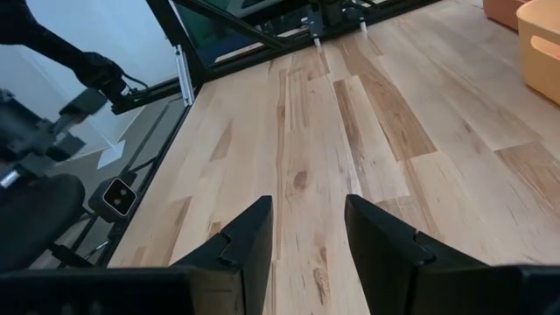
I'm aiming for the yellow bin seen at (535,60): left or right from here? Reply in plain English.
It's right for the yellow bin.

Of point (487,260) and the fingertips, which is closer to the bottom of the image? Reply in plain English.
Point (487,260) is closer to the bottom edge than the fingertips.

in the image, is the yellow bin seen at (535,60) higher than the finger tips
Yes.

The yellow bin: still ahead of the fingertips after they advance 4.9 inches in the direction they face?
Yes.

